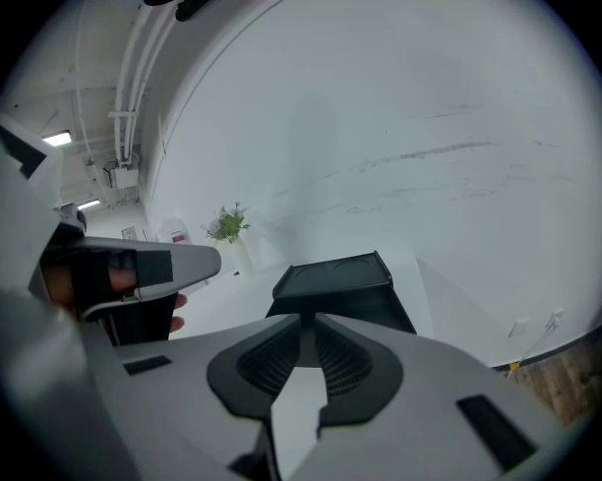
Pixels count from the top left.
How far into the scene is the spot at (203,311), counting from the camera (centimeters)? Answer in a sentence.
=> In this image, the depth of the spot at (203,311) is roughly 45.6 centimeters.
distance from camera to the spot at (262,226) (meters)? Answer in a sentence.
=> From where the picture was taken, the spot at (262,226) is about 0.689 meters away.
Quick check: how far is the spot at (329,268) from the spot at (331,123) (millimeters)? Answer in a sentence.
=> Measured point to point, the spot at (329,268) and the spot at (331,123) are 438 millimeters apart.
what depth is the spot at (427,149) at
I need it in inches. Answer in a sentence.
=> In camera coordinates, the spot at (427,149) has a depth of 11.3 inches.
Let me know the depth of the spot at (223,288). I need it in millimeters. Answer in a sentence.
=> From the viewpoint of this photo, the spot at (223,288) is 603 millimeters away.
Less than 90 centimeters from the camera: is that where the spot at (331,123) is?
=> yes
